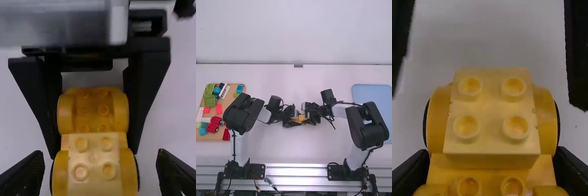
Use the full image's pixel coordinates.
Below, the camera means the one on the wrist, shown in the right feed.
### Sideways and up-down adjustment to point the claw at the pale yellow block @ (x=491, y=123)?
left: 0.00 m, up: 0.03 m

